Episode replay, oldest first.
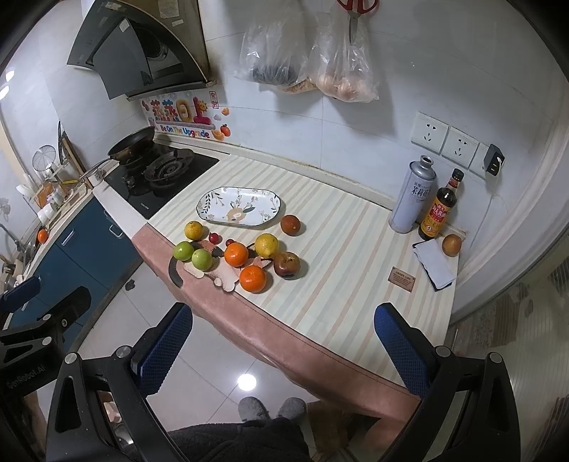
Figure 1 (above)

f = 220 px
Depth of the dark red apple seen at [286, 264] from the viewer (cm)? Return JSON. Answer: {"answer_cm": 51}
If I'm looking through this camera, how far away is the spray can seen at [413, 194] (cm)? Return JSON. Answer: {"answer_cm": 49}
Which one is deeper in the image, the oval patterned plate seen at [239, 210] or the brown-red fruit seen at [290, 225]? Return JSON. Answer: {"answer": "oval patterned plate"}
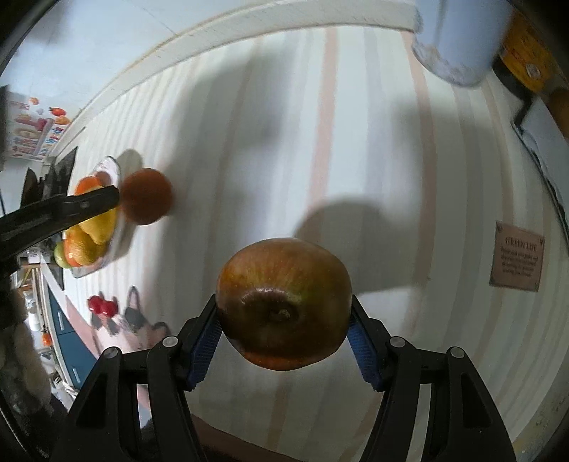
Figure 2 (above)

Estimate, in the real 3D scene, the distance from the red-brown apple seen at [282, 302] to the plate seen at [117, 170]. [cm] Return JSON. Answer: {"answer_cm": 26}
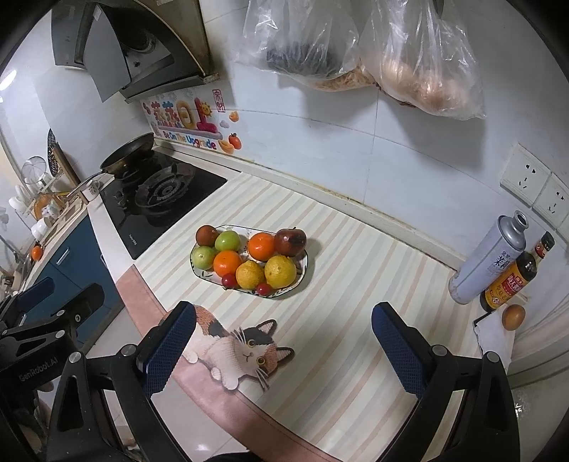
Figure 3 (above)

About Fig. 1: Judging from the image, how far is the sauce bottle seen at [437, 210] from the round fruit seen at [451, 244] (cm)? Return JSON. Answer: {"answer_cm": 12}
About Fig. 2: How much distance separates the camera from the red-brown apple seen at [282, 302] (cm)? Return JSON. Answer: {"answer_cm": 8}
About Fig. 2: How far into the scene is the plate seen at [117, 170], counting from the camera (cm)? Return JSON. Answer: {"answer_cm": 20}
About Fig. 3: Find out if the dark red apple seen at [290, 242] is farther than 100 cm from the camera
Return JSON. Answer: {"answer": false}
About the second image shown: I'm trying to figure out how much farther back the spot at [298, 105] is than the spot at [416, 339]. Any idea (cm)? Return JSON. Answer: {"answer_cm": 3}
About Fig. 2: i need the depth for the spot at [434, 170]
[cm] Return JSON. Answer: {"answer_cm": 13}
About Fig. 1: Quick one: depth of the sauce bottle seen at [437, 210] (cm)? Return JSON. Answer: {"answer_cm": 49}
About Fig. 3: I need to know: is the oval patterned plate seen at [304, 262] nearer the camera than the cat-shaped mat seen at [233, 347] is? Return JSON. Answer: {"answer": false}
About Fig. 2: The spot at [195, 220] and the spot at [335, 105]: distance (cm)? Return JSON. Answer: {"answer_cm": 16}
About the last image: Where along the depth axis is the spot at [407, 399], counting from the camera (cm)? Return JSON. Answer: {"answer_cm": 28}
